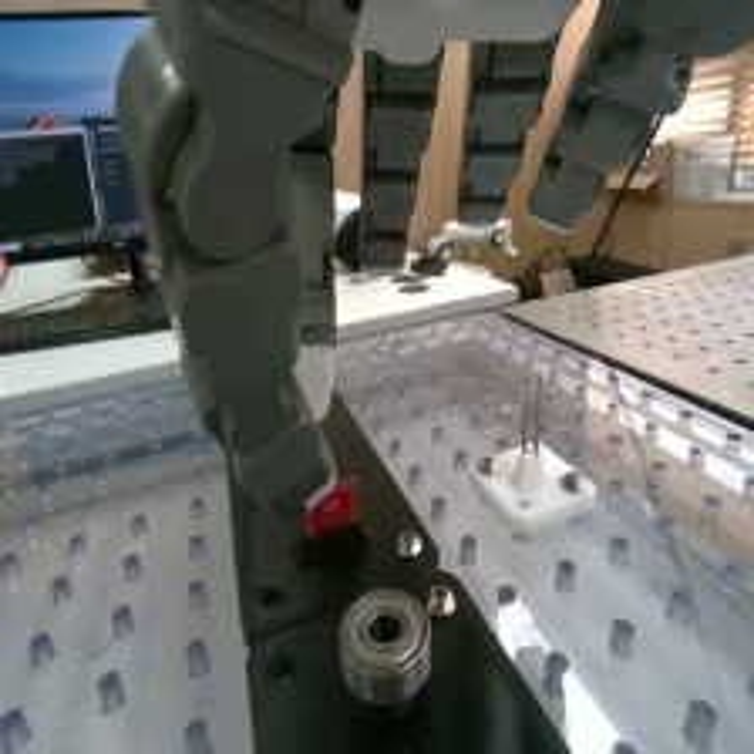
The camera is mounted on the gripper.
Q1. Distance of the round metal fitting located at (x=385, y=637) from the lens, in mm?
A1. 120 mm

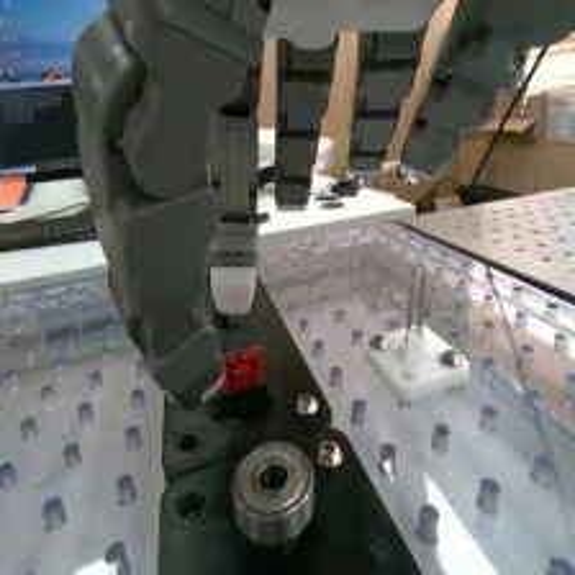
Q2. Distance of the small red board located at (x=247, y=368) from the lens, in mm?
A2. 145 mm

